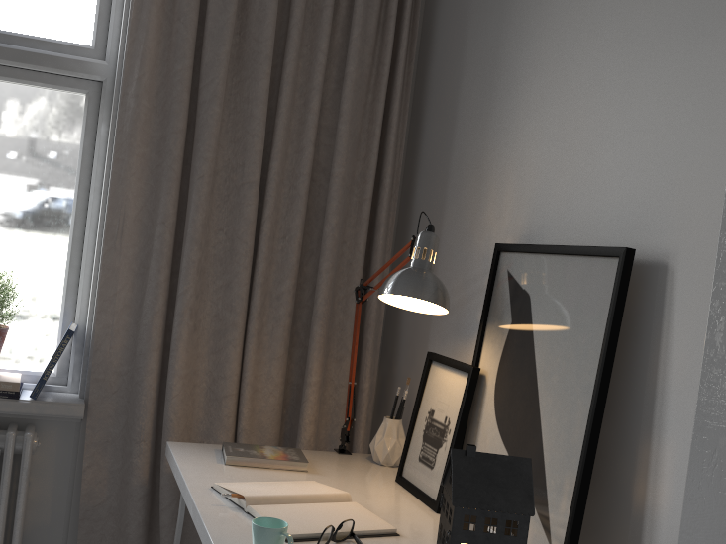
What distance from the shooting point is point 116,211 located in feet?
7.92

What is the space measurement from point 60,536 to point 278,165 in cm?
125

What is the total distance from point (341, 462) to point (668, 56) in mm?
1294

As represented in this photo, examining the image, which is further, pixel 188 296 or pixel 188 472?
pixel 188 296

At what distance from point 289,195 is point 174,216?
345 millimetres

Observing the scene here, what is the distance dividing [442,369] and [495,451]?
32 cm

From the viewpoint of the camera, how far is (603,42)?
5.91 ft

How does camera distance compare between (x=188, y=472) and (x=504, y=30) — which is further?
(x=504, y=30)

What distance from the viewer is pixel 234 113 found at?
250 cm

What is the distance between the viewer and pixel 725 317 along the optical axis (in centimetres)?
117

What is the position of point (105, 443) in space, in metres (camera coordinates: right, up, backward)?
(-0.73, -0.49, -2.45)

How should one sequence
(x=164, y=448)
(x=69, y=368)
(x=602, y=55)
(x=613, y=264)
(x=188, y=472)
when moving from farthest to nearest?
(x=69, y=368) → (x=164, y=448) → (x=188, y=472) → (x=602, y=55) → (x=613, y=264)

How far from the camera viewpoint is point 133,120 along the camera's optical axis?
2.40m

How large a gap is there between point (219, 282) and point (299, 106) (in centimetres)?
57

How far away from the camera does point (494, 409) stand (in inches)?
74.8

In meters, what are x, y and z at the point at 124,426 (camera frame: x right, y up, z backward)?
(-0.68, -0.44, -2.45)

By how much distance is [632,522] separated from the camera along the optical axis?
154 cm

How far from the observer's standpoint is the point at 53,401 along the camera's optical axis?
240 cm

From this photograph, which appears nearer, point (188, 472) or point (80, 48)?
point (188, 472)

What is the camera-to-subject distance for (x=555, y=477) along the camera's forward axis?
1.65 meters

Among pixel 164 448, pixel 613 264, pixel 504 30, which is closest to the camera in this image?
pixel 613 264

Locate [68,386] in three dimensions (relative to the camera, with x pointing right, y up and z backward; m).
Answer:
(-0.87, -0.34, -2.55)

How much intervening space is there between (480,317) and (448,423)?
0.25 meters
